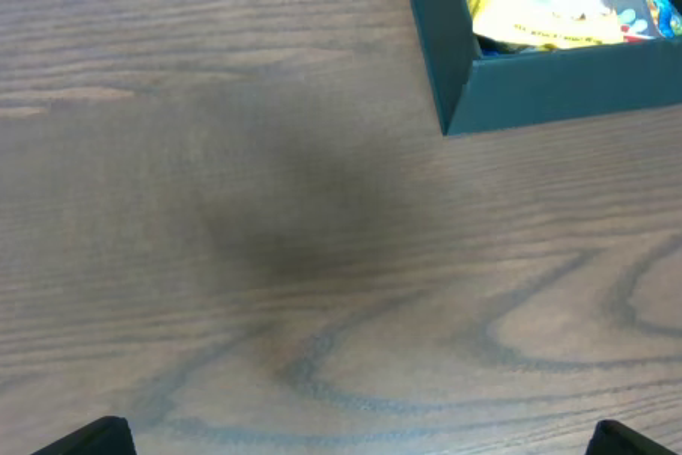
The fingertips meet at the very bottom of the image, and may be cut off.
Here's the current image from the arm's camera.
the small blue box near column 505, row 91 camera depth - 0.292 meters
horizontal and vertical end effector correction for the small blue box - 0.089 meters right, 0.041 meters up
